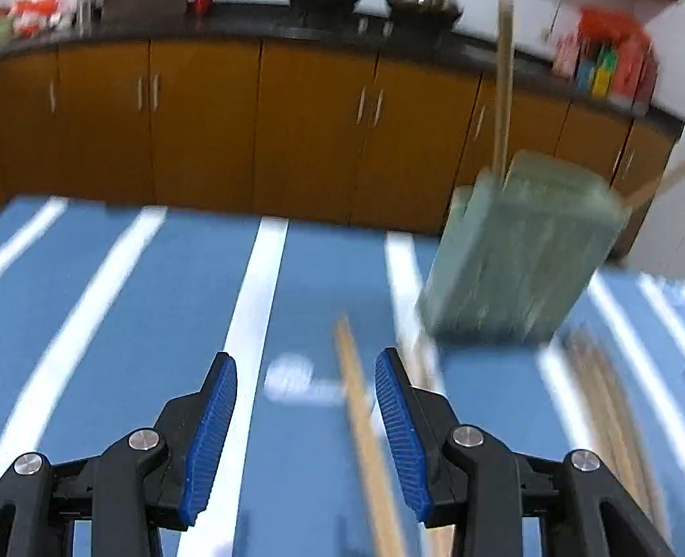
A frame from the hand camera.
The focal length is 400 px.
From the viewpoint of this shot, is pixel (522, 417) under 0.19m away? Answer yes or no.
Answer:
No
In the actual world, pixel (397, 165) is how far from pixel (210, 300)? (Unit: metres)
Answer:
1.24m
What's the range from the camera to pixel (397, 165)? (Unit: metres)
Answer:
1.44m
